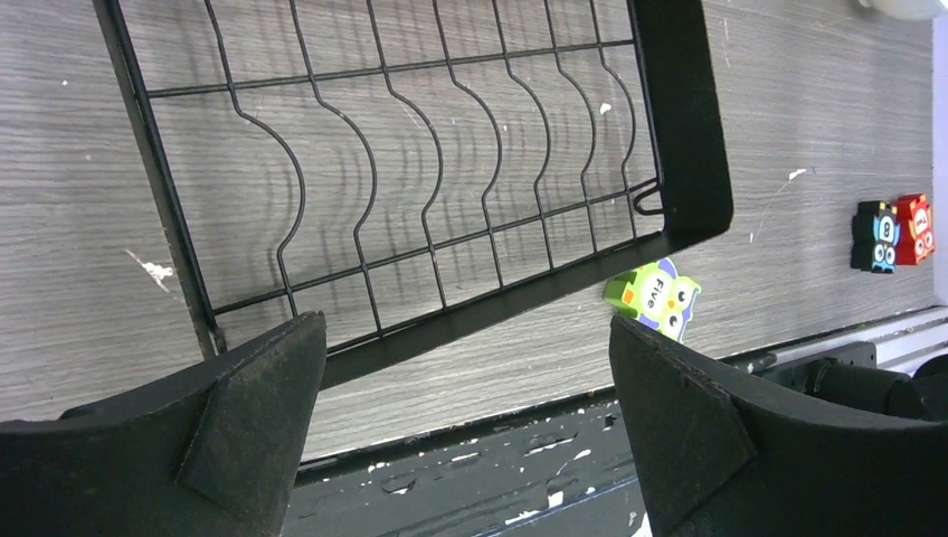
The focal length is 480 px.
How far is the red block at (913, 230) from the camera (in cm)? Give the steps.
Real size ~ 7.4 cm
Endpoints: (912, 195), (915, 264)
Apparent size = sqrt((915 - 912)**2 + (264 - 195)**2) = 69 px
Distance = focal length * real size / apparent size = 480 * 7.4 / 69 = 51.5 cm
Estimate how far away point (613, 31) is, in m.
0.324
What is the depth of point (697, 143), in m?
0.292
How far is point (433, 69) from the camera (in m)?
0.268
